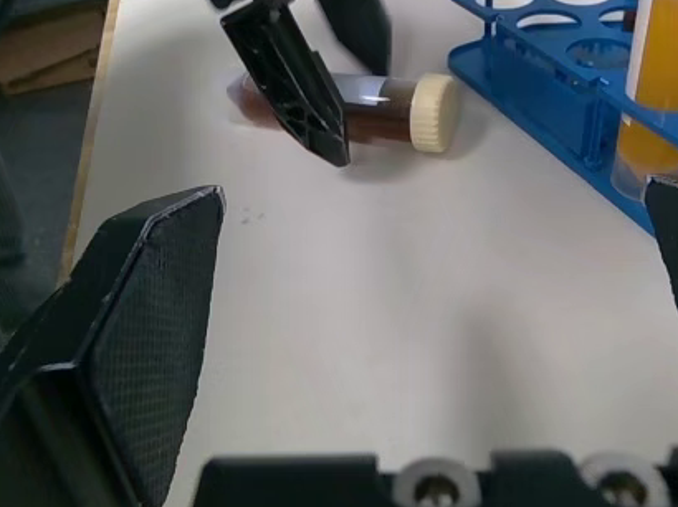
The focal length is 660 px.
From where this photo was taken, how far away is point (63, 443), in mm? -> About 65 mm.
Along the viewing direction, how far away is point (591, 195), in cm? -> Looks like 25.2 cm.
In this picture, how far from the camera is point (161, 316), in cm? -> Roughly 7.7 cm from the viewpoint.
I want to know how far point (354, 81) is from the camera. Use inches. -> It's roughly 11.4 in from the lens.
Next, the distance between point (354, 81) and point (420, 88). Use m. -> About 0.032 m.
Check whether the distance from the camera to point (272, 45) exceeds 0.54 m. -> No.
